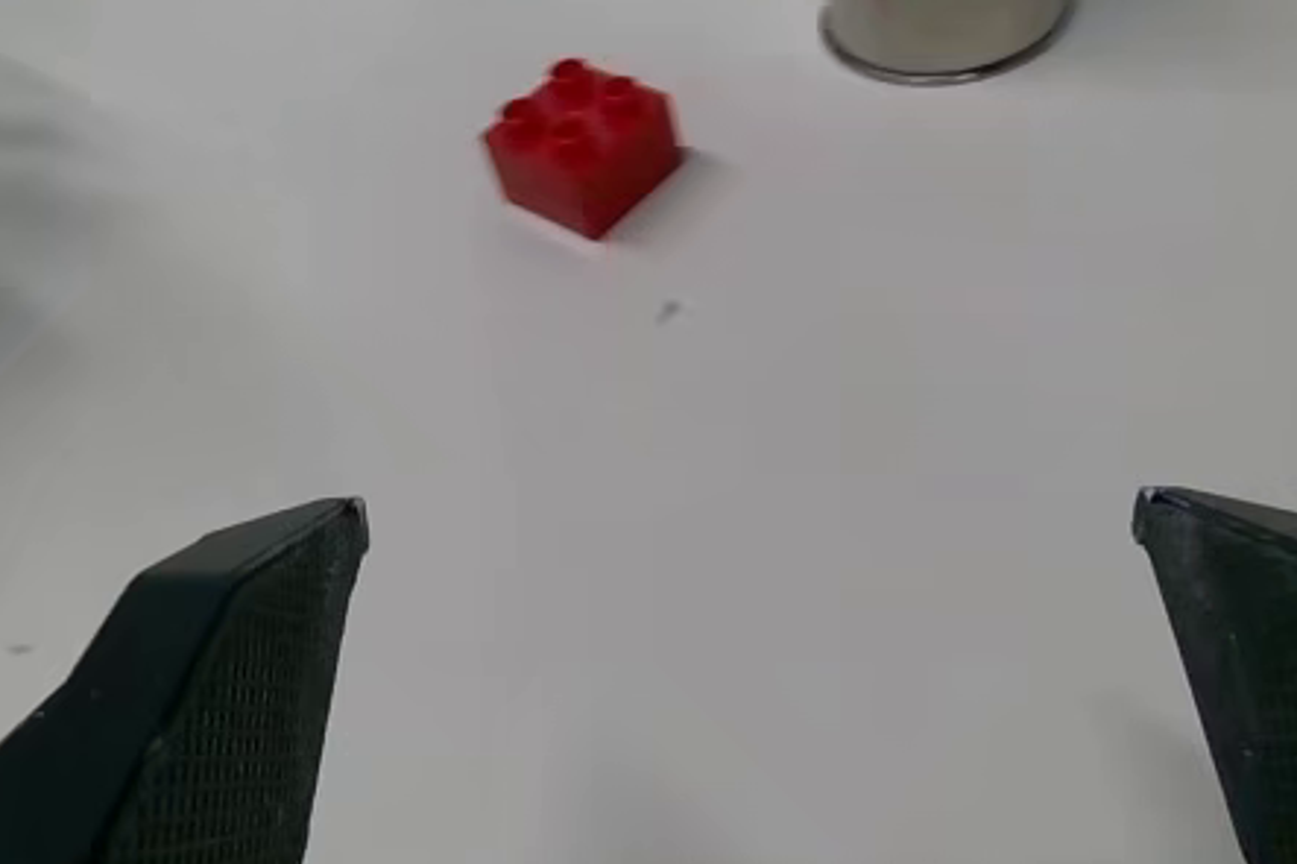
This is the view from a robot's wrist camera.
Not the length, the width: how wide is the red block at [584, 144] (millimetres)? The estimated width of the red block at [584, 144] is 39 mm.
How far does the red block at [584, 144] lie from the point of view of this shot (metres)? Along the camera's viewing axis, the red block at [584, 144] is 0.243 m out.
